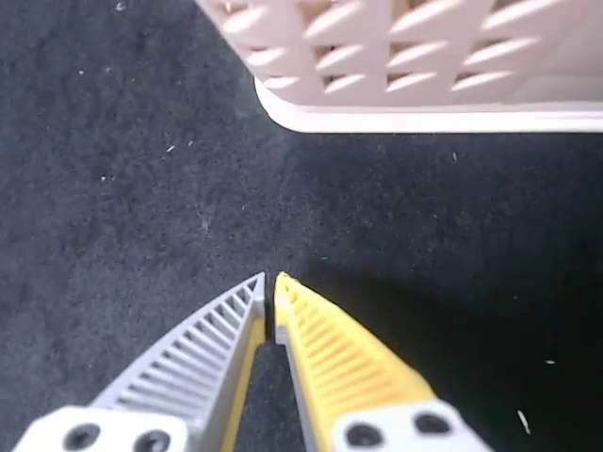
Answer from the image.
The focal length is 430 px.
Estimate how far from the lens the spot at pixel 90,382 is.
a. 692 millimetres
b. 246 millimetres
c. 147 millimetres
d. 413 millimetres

c

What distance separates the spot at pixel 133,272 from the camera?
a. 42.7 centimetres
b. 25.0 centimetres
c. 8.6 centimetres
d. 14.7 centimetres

d

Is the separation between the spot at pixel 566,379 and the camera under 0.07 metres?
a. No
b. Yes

a

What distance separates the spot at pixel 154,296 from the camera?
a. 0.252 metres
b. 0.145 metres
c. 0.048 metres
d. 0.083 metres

b

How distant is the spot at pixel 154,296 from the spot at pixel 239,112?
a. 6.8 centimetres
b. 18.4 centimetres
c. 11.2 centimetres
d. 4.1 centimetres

a

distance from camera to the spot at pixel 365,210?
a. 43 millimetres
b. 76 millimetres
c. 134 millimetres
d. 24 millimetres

c

